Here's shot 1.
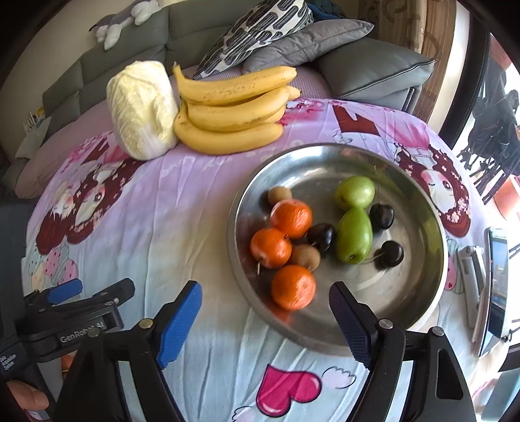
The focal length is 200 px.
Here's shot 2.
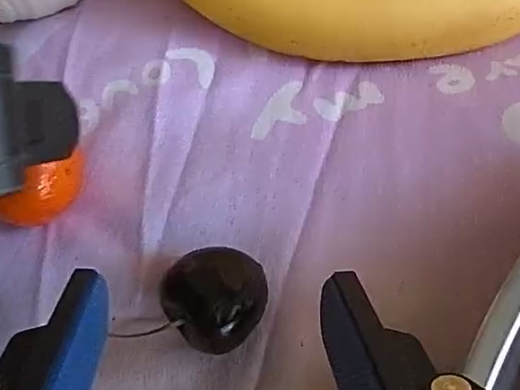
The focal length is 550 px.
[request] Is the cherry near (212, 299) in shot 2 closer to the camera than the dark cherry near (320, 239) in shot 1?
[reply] Yes.
